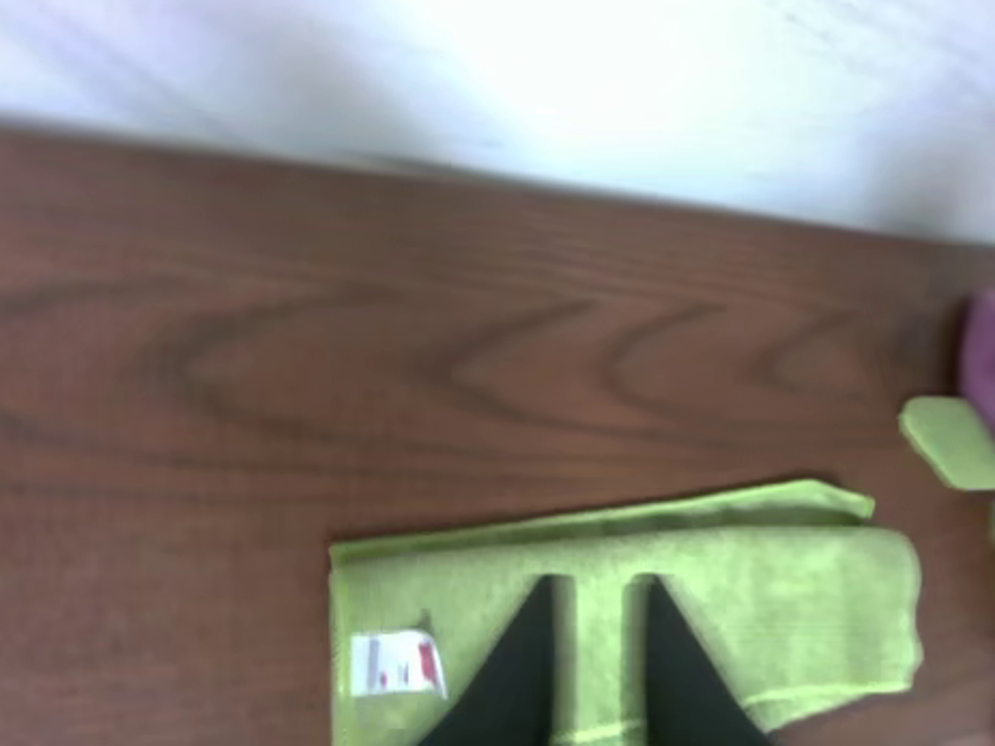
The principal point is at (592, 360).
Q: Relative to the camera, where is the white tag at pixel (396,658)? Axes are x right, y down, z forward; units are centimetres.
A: (-7.5, 11.2, 26.1)
